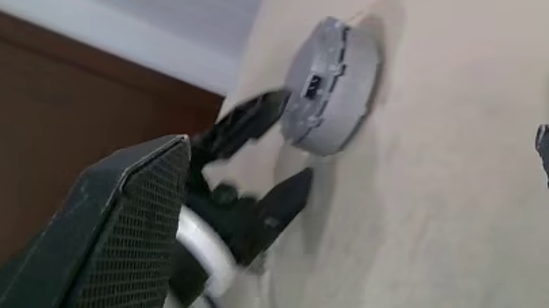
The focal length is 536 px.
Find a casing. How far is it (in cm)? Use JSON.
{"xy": [331, 82], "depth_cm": 31.4}
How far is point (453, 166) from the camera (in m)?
0.222
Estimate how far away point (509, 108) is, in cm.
20.2
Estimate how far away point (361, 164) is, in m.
0.301
